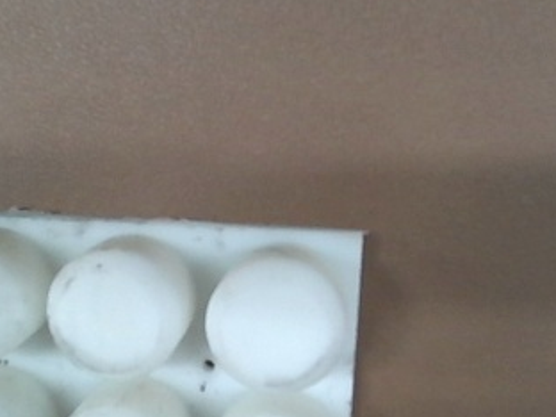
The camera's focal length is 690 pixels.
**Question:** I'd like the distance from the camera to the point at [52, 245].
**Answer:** 147 mm.

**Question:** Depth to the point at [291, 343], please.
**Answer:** 127 mm.

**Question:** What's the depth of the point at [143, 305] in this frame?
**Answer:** 131 mm.

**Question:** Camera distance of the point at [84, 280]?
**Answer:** 130 mm.

